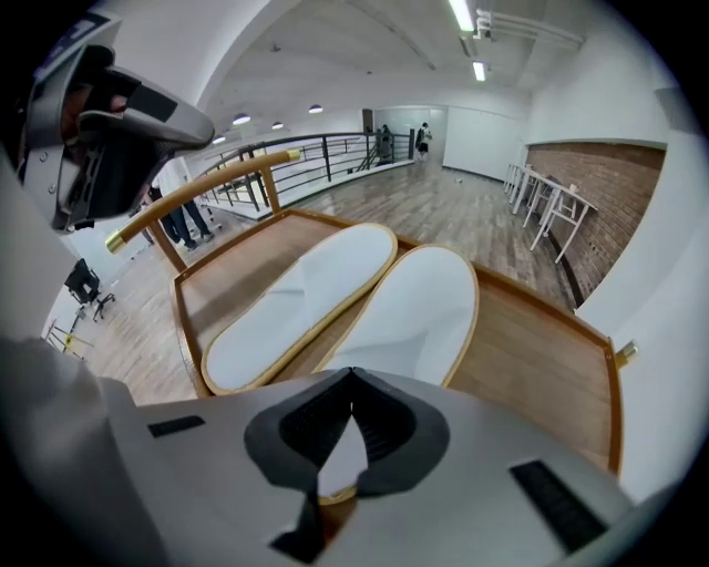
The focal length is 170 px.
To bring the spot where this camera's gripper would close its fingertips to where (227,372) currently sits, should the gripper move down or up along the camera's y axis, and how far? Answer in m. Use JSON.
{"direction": "down", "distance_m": 0.021}

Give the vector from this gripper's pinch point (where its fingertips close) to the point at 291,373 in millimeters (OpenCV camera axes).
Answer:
(-44, 19, 21)

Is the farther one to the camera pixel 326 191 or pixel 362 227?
pixel 326 191

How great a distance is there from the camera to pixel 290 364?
0.133 metres

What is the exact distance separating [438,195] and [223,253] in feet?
9.949

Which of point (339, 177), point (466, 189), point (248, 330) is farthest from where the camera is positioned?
point (339, 177)

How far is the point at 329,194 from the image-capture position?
2658 millimetres

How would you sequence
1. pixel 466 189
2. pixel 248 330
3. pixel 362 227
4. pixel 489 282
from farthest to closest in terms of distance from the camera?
pixel 466 189 > pixel 362 227 > pixel 489 282 > pixel 248 330

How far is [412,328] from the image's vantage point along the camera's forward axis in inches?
5.09

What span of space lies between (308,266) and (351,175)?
158.26 inches

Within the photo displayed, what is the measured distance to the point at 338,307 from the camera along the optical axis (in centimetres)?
16.5

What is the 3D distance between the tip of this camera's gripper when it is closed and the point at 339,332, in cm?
4.7

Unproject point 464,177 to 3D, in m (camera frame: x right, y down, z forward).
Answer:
(2.965, -2.939, 3.499)

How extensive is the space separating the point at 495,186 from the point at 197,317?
5449 millimetres

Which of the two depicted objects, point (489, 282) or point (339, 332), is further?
point (489, 282)

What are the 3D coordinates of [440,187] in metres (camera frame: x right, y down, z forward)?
(1.659, -1.914, 2.704)

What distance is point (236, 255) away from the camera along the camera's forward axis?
257mm

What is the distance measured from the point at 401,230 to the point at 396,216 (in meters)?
0.366

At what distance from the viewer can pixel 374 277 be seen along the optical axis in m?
0.188

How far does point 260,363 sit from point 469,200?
320.9 centimetres

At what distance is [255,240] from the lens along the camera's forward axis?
0.934ft

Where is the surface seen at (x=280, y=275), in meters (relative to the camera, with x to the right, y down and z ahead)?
(-0.097, -0.017, 0.215)

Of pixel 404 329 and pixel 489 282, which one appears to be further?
pixel 489 282

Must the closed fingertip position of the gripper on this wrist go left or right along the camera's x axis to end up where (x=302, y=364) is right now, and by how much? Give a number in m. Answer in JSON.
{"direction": "left", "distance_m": 0.035}

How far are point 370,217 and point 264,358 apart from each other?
1949mm

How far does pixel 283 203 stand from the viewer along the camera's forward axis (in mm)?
2379

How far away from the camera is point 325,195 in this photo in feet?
8.611
